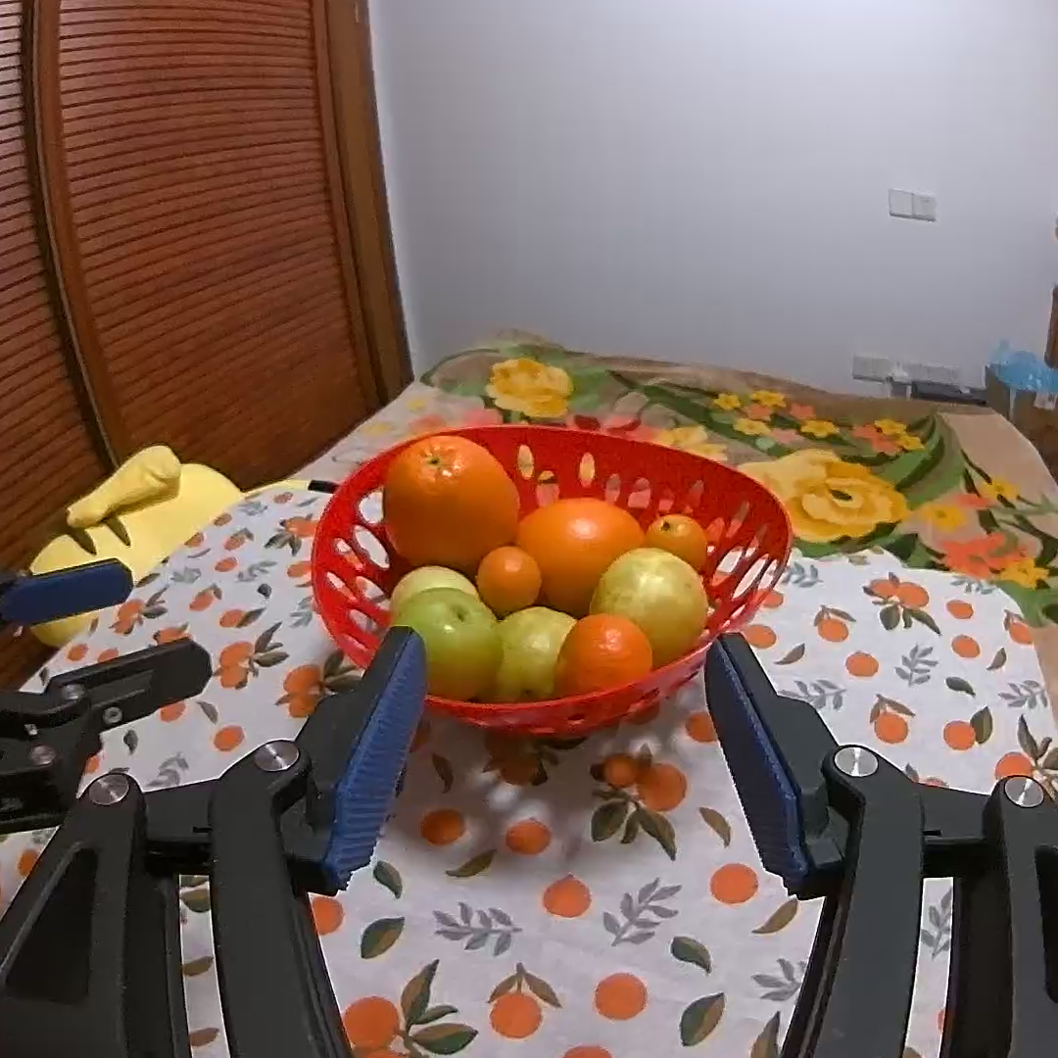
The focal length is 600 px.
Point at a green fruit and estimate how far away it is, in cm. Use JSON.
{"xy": [534, 633], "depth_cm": 27.8}
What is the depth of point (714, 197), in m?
1.859
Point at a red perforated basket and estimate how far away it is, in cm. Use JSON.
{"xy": [551, 465], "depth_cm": 40.7}
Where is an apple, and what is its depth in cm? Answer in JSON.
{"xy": [458, 629], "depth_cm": 24.2}
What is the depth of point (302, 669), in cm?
34.6
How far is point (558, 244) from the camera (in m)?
2.125
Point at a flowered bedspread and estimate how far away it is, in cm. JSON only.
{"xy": [567, 925], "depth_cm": 20.4}
